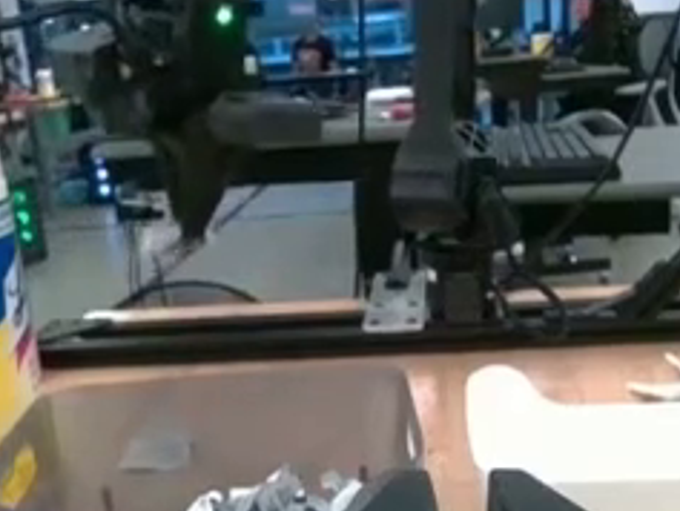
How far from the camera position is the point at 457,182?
718 millimetres

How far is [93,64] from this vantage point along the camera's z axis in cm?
49.6

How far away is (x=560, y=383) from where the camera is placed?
0.670m

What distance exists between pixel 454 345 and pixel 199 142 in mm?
314

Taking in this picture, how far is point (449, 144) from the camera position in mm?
714

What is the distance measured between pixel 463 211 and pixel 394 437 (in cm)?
27.2

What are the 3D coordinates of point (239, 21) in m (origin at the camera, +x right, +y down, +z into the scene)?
(-0.055, -0.128, 0.529)

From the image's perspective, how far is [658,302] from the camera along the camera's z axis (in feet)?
2.476

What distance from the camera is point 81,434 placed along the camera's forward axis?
19.80 inches

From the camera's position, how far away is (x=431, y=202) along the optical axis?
2.368ft

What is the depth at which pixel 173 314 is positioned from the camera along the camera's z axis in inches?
34.87

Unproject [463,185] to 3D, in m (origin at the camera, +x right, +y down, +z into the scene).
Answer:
(0.096, -0.053, 0.722)

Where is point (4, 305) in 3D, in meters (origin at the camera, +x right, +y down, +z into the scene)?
(-0.180, 0.028, 0.503)

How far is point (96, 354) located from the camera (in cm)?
79.7
